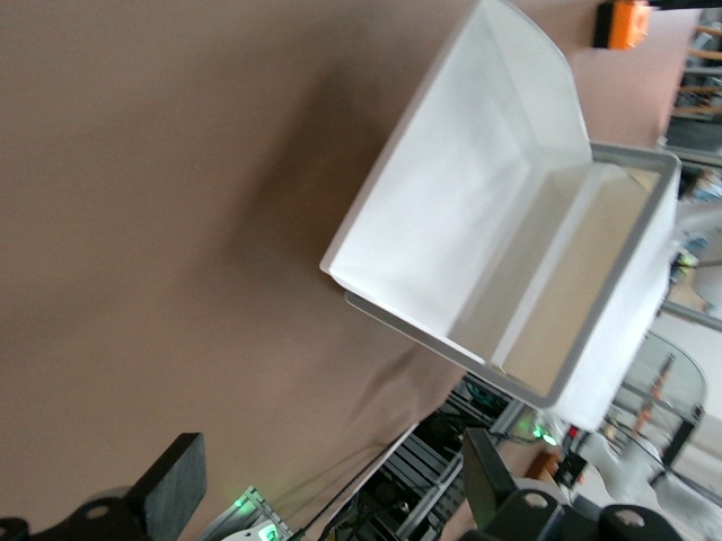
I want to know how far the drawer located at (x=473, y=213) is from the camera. 463 millimetres
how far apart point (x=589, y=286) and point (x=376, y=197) 249 millimetres
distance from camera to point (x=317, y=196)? 491 millimetres
